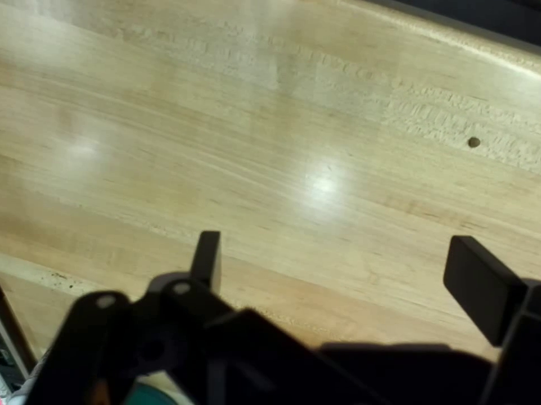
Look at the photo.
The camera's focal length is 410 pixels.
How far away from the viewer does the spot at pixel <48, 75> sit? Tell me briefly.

About 24.0 centimetres.

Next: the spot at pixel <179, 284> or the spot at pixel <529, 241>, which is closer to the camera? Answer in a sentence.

The spot at pixel <179, 284> sits closer.

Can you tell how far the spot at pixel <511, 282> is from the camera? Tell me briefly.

Roughly 12.7 centimetres.

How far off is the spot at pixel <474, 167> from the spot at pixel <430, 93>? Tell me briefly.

5.2 centimetres or so.

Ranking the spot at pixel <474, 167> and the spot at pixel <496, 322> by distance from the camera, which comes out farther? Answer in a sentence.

The spot at pixel <474, 167> is the more distant one.

